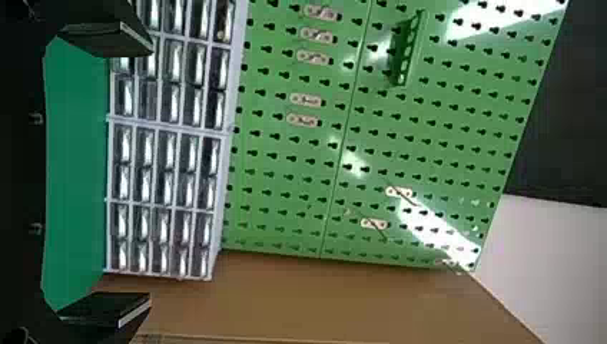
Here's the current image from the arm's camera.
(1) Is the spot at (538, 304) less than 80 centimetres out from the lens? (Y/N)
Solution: N
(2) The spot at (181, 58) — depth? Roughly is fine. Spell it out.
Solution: fifty-seven centimetres
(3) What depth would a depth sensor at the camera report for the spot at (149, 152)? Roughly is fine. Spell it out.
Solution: sixty-one centimetres
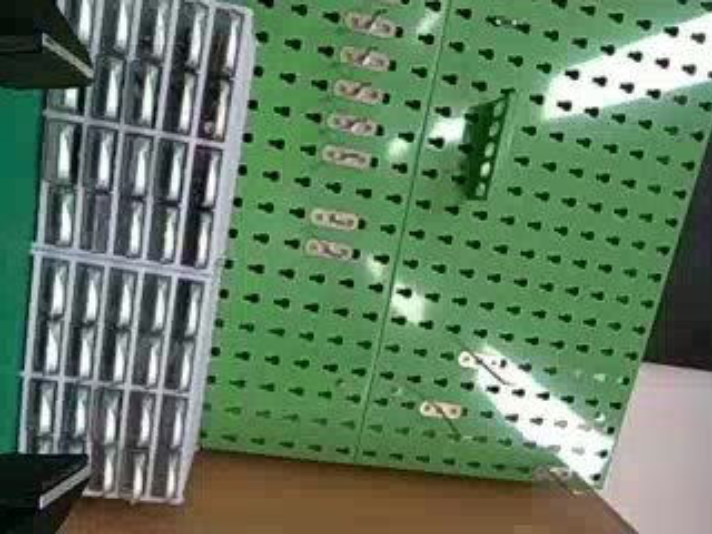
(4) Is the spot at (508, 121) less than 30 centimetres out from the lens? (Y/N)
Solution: N
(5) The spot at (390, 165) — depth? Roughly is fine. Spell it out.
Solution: seventy-six centimetres
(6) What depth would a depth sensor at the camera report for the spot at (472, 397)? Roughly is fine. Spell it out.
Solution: eighty-six centimetres
